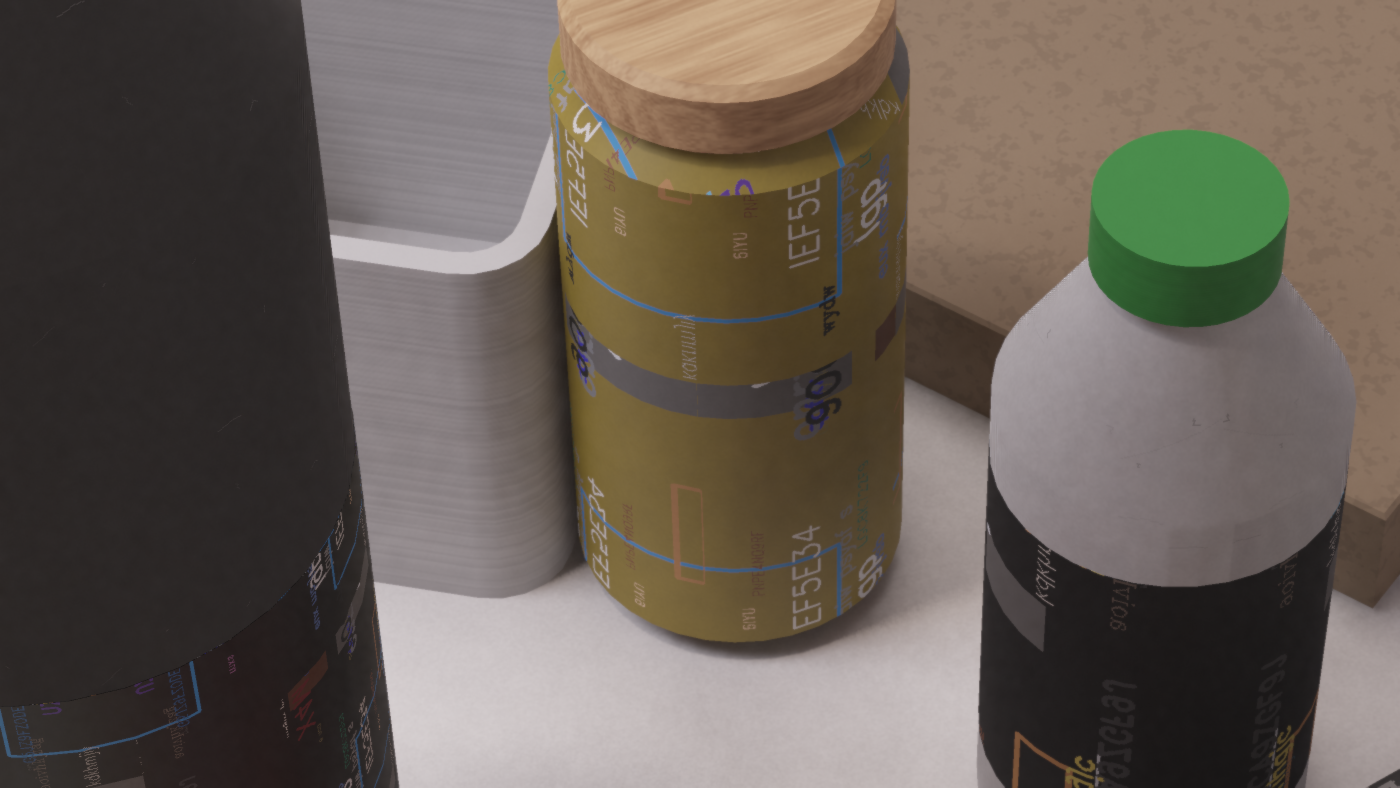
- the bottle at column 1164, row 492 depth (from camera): 0.640 m
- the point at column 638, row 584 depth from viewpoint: 0.745 m
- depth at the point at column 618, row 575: 0.749 m
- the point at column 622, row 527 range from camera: 0.737 m
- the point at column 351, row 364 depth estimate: 0.724 m
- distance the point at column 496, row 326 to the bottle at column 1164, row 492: 0.132 m
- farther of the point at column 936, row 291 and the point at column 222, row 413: The point at column 936, row 291
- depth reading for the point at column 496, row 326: 0.712 m
